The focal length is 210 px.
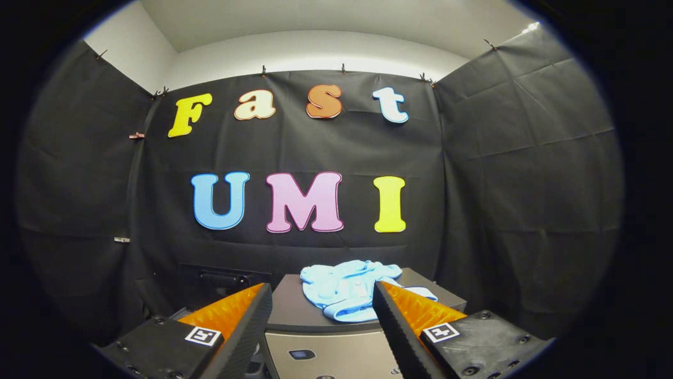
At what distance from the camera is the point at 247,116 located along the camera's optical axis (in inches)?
39.53

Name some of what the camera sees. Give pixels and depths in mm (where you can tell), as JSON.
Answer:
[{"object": "crumpled light-blue garment", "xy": [345, 290], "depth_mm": 398}, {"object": "small washing machine", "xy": [330, 363]}]

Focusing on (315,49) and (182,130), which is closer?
(182,130)

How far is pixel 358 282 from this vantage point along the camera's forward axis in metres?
0.44

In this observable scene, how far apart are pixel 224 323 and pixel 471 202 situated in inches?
41.26

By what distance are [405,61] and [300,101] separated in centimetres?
92.1

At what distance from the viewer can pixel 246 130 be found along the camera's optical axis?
98.5 cm

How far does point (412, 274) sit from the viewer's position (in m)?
0.51

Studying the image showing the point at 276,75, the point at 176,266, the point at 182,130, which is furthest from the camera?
the point at 276,75

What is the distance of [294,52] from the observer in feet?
3.93

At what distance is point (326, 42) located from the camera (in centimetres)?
125.2

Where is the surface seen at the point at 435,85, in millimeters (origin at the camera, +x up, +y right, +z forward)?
(759, 639, 1079)

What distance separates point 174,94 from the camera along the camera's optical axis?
99.6 centimetres

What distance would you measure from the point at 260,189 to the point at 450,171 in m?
0.96

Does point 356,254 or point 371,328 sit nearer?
point 371,328

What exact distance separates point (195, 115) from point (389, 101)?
1.14m

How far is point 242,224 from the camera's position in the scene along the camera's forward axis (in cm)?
88.4

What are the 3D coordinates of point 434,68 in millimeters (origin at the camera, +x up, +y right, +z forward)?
(1082, 775, 1243)
